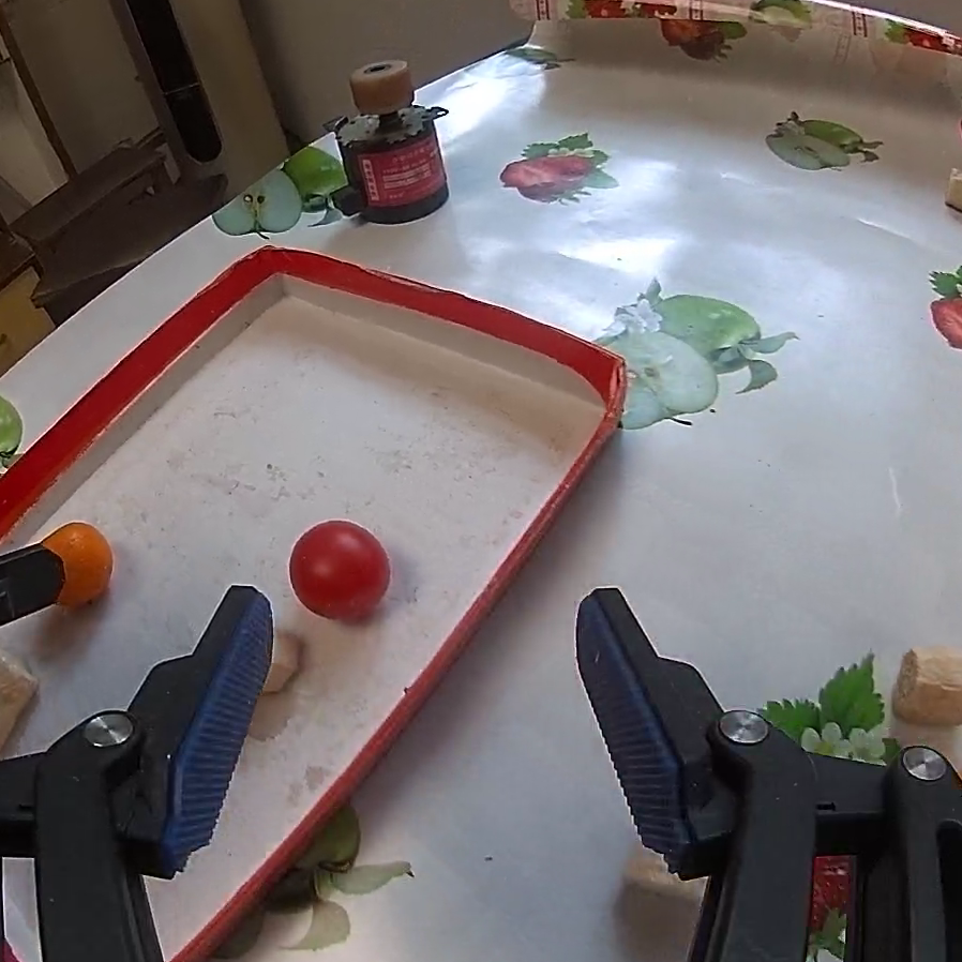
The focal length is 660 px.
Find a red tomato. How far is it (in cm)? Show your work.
Position in the image: (340, 570)
Opposite edges: (293, 547), (384, 593)
Size in pixels = sqrt((384 - 293)^2 + (593 - 547)^2) = 102 px
Actual size: about 3.2 cm
Distance from the camera = focal length * actual size / size in pixels = 660 * 3.2 / 102 = 20.7 cm
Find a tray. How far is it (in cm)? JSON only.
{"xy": [316, 386], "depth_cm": 29.0}
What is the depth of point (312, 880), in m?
0.16
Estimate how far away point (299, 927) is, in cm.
14.9
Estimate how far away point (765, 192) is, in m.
0.33
